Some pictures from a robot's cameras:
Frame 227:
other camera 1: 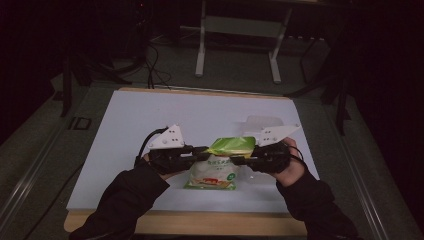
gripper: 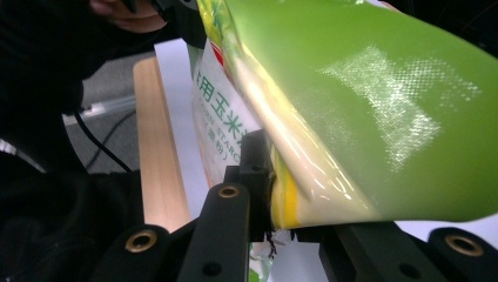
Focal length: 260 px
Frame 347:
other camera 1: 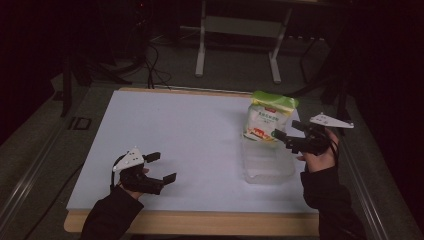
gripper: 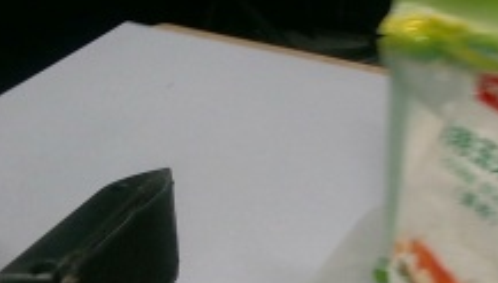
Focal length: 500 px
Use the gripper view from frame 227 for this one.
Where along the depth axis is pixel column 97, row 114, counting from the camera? 134.6 cm or so.
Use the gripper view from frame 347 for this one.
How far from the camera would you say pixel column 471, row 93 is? 19.7 cm, roughly.
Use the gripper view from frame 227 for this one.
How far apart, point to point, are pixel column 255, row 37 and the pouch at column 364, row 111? The distance is about 4.1 cm.
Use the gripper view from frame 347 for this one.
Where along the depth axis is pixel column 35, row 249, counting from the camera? 7.0 cm.
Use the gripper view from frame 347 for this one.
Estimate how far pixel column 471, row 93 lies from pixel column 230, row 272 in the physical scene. Around 21.4 cm, point to point.
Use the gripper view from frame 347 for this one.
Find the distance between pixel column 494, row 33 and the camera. Its depth is about 18.4 cm.
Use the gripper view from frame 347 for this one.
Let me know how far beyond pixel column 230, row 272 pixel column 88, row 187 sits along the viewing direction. Roughly 12.2 cm farther from the camera.
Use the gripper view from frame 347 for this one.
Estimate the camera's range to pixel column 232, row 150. I'd say 45.8 cm.
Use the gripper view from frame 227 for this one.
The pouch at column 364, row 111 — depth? About 6.9 cm from the camera.
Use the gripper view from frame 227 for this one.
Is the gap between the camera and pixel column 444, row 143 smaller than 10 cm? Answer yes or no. yes
